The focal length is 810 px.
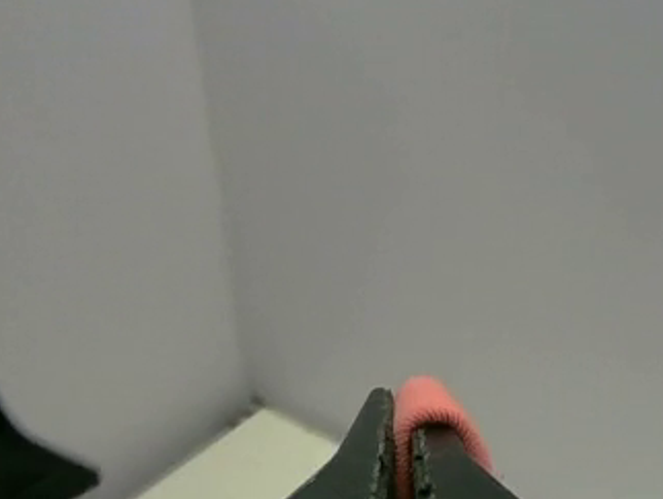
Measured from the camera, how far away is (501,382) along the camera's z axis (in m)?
0.88

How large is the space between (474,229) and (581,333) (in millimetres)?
150

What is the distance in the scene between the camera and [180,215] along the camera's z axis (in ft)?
3.56

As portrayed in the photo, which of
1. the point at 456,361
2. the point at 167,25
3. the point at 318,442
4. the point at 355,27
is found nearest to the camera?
the point at 355,27

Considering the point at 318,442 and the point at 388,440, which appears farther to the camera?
the point at 318,442

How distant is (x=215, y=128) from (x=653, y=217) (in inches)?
22.32

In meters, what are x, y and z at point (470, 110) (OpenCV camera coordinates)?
(0.135, -0.134, 0.778)

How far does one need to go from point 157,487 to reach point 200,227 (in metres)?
0.35

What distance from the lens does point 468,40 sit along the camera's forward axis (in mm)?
752

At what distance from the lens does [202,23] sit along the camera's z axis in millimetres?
987

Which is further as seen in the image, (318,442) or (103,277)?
(318,442)

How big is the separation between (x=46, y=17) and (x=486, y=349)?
0.58m

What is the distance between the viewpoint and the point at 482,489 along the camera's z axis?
9.5 cm

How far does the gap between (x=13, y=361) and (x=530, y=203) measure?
23.74 inches

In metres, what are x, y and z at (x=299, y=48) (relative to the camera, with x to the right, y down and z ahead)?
(-0.033, -0.217, 0.898)

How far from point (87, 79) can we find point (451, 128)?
1.372 ft

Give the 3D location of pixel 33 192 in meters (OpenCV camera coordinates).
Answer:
(-0.322, -0.061, 0.921)

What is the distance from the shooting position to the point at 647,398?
2.489 feet

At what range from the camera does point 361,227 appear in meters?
0.93

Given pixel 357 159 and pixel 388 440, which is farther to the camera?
pixel 357 159

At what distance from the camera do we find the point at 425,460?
10.6 centimetres

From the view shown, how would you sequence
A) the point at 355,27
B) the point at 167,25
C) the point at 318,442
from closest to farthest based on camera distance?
1. the point at 355,27
2. the point at 167,25
3. the point at 318,442

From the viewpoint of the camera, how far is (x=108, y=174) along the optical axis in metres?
0.99
